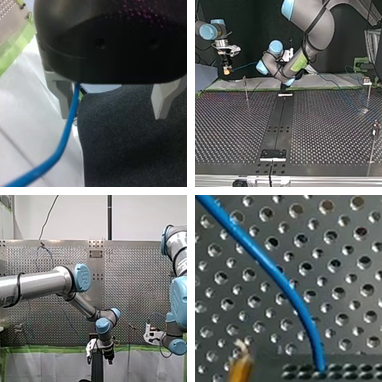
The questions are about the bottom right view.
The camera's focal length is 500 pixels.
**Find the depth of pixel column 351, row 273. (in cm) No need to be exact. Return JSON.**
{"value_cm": 34}

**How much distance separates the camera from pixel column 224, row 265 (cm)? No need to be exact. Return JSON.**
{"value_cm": 35}

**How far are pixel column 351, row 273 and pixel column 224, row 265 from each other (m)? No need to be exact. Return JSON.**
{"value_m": 0.09}

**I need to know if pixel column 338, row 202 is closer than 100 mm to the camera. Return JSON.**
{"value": false}

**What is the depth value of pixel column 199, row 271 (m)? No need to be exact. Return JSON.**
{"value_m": 0.35}

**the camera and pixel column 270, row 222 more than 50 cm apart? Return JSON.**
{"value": false}

